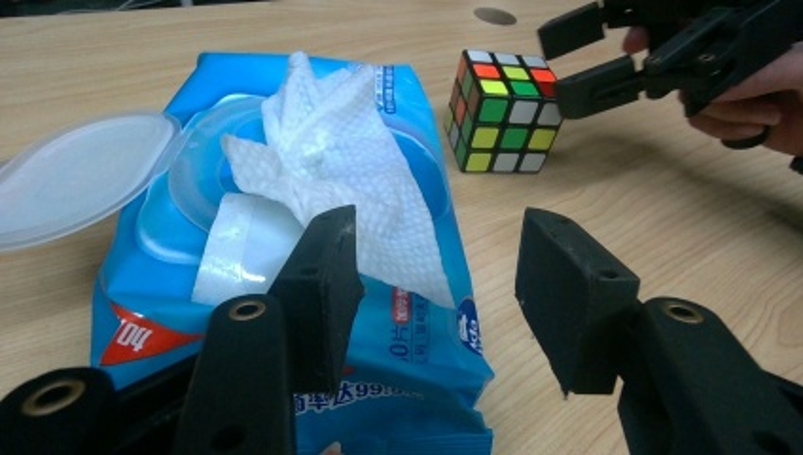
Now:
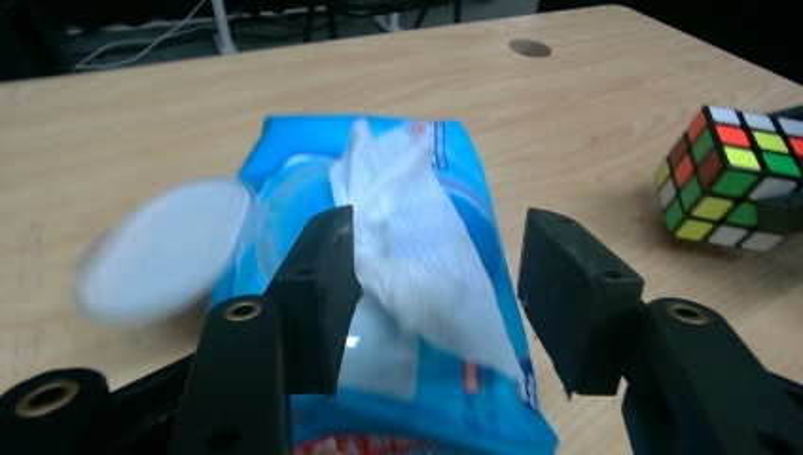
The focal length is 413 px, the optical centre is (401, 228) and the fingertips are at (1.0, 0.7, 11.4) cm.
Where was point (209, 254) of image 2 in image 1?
[119, 181]
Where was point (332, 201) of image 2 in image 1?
[263, 135]
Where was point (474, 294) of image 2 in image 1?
[410, 228]
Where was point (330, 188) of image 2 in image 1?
[262, 120]
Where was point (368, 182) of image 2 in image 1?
[304, 115]
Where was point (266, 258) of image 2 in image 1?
[179, 185]
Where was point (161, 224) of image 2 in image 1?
[71, 155]
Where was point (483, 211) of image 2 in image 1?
[429, 152]
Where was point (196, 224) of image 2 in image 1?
[109, 154]
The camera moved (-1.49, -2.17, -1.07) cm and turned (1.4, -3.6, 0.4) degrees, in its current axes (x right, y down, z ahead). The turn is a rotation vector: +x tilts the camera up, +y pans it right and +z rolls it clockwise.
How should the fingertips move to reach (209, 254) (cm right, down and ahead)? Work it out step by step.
Match in image 1: (119, 181)
Lens distortion: small
With the camera's turn undone = (119, 181) rotated by (-1.4, 3.6, -0.4) degrees = (156, 195)
Shift in y = 195 - 254 = -59 px
Pixels from centre = 195 - 228 = -33 px
Depth = (focal length · move down - pixels from centre · move ahead) / shift = (413 · (-2.17) - (-33) · (-1.07)) / (-59) = (-896.21 - 35.31) / (-59) = -931.52 / (-59) = 15.8 cm
Right of the camera = (x - centre x) · depth / focal length = (209 - 401) · 15.8 / 413 = -7.3 cm
Down from the camera = (y - centre y) · depth / focal length = (254 - 228) · 15.8 / 413 = 1.0 cm
From the fingertips = (right, down, depth) - fingertips = (-7.3, 1.0, 15.8) - (1.0, 0.7, 11.4) = (-8.3, 0.3, 4.4) cm
Is that point where the fingertips would close? no
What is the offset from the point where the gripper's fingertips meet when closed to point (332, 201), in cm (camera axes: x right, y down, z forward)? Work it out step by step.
Match in image 1: (263, 135)
Lens distortion: small
With the camera's turn undone = (263, 135) rotated by (-1.4, 3.6, -0.4) degrees = (291, 148)
Shift in y = 148 - 201 = -53 px
Pixels from centre = 148 - 228 = -80 px
Depth = (focal length · move down - pixels from centre · move ahead) / shift = (413 · (-2.17) - (-80) · (-1.07)) / (-53) = (-896.21 - 85.6) / (-53) = -981.81 / (-53) = 18.5 cm
Right of the camera = (x - centre x) · depth / focal length = (332 - 401) · 18.5 / 413 = -3.1 cm
Down from the camera = (y - centre y) · depth / focal length = (201 - 228) · 18.5 / 413 = -1.2 cm
From the fingertips = (right, down, depth) - fingertips = (-3.1, -1.2, 18.5) - (1.0, 0.7, 11.4) = (-4.1, -1.9, 7.1) cm
Is that point where the fingertips would close? no
